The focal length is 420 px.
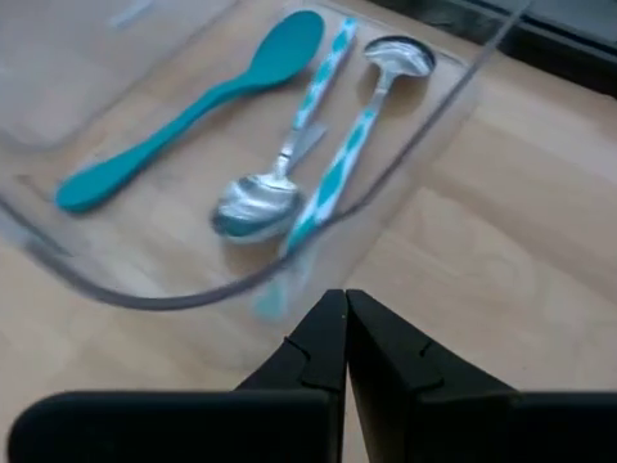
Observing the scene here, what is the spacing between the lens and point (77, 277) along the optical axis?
0.185 m

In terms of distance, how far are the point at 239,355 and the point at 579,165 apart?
0.645 feet

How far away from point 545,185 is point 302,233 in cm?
12.9

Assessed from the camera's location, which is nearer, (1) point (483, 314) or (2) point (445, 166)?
(1) point (483, 314)

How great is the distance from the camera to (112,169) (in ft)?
0.685

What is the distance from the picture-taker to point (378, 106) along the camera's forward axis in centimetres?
22.6

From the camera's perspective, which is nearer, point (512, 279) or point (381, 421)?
point (381, 421)

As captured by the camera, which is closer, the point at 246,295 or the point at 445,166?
the point at 246,295

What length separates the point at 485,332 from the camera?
0.174 m

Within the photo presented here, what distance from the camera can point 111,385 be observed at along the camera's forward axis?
0.531 ft

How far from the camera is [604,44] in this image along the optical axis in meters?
0.247

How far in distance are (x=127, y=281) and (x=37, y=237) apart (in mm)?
53

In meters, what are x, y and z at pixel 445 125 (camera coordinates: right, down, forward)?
(0.076, -0.059, 0.231)

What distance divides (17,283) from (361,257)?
0.156 meters

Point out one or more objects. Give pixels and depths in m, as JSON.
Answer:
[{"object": "teal spoons", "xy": [198, 109], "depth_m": 0.225}]

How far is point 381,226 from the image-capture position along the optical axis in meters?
0.199

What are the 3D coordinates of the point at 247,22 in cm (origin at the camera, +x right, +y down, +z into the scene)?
(-4.1, -14.1, 27.8)

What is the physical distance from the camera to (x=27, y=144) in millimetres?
224
